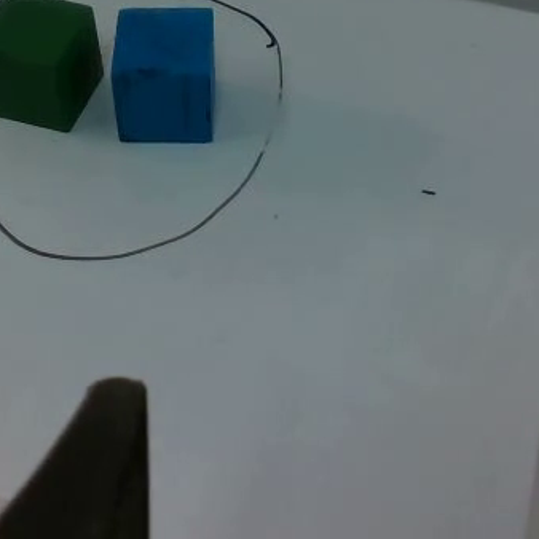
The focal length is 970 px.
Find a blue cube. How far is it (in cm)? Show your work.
Pixel: (163, 59)
Endpoints: (162, 8), (162, 141)
Size in pixels = 141 − 8 = 133 px
True size ≈ 6.8 cm
Distance = focal length × true size / size in pixels = 970 × 6.8 / 133 = 49.6 cm
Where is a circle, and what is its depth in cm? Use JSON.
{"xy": [88, 196], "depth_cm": 49.2}
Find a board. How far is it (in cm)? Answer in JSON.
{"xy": [343, 287], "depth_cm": 45.1}
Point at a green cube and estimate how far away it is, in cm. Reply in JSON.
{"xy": [35, 51], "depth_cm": 48.8}
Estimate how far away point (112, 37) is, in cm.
57.3
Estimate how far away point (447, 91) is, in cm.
53.3
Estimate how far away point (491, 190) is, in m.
0.486
